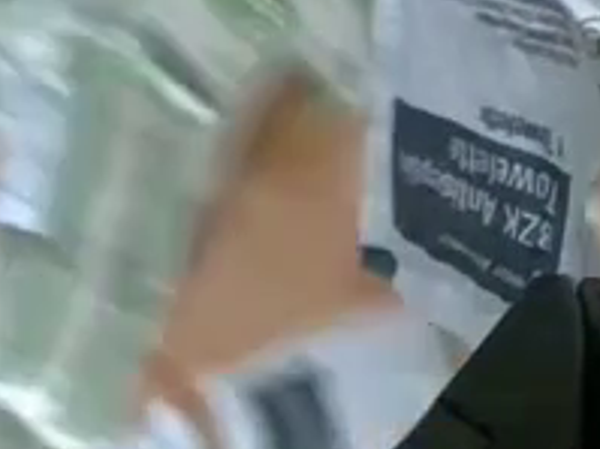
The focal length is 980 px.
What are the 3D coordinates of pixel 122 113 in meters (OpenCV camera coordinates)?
(-0.036, -0.023, 0.212)

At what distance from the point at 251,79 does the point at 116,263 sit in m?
0.051

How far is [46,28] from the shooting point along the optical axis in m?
0.223

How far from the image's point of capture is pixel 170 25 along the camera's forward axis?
20.3 centimetres

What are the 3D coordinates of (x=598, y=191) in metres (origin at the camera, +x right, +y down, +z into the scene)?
(0.049, -0.005, 0.156)

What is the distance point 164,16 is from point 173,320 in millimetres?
62

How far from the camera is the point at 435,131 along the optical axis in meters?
0.171

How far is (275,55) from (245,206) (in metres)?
0.030

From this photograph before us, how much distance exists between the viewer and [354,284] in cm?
18.5

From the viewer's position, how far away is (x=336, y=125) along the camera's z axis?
185 millimetres

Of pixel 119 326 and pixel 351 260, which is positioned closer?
pixel 351 260

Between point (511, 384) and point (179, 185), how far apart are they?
13.6 cm

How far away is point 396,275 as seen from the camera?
17.9cm

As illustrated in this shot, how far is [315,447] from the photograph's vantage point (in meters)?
0.190

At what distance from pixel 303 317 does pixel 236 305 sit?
16 millimetres

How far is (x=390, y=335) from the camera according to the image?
18.0cm

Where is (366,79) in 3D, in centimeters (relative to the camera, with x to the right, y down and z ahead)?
(1.2, -2.7, 17.9)

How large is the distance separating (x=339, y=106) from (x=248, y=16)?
2.7 centimetres

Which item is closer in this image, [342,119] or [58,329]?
[342,119]

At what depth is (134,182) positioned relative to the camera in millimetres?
211
